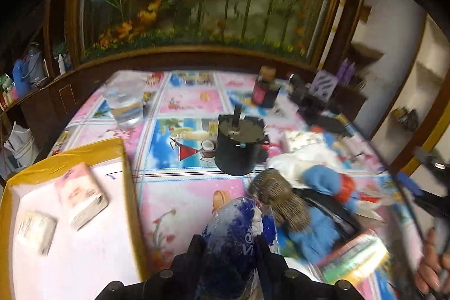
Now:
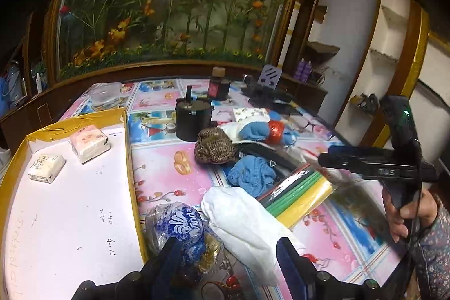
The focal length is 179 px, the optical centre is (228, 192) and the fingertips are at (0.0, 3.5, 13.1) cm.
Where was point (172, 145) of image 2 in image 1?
[210, 179]
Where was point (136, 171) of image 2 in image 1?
[163, 220]
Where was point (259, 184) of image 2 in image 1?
[324, 251]
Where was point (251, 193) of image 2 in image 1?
[313, 261]
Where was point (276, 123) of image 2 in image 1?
[347, 180]
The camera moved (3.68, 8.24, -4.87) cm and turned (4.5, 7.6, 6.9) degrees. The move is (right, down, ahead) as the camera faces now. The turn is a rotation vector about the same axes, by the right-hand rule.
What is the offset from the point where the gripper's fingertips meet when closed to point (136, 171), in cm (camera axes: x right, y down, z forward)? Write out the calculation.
Match in image 1: (163, 220)
Lens distortion: noticeable, but triangulation still works here
Without the rotation = (163, 220) rotated by (-4.5, -7.6, -6.9) degrees = (138, 246)
Parallax in y = 246 - 171 = 75 px
Pixels from centre = 246 - 192 = 54 px
Depth = (focal length * move down - pixels from centre * move ahead) / parallax = (179 * 8.24 - 54 * (-4.87)) / 75 = (1474.96 - (-262.98)) / 75 = 1737.94 / 75 = 23.2 cm
Right of the camera ≈ -13.4 cm
Down from the camera ≈ -3.0 cm
Offset = (right, down, depth) - fingertips = (-13.4, -3.0, 23.2) - (0.0, 3.5, 13.1) = (-13.4, -6.5, 10.1) cm
Would the fingertips close on that exact spot? no
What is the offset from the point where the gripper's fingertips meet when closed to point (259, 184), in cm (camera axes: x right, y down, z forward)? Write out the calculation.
Match in image 1: (324, 251)
Lens distortion: too large to triangulate
Depth ≈ 21.8 cm
Right of the camera = (x - centre x) * depth / focal length = (259 - 228) * 21.8 / 179 = 3.8 cm
Down from the camera = (y - centre y) * depth / focal length = (184 - 192) * 21.8 / 179 = -1.0 cm
Offset = (right, down, depth) - fingertips = (3.8, -1.0, 21.8) - (0.0, 3.5, 13.1) = (3.8, -4.5, 8.7) cm
Would the fingertips close on that exact spot? no
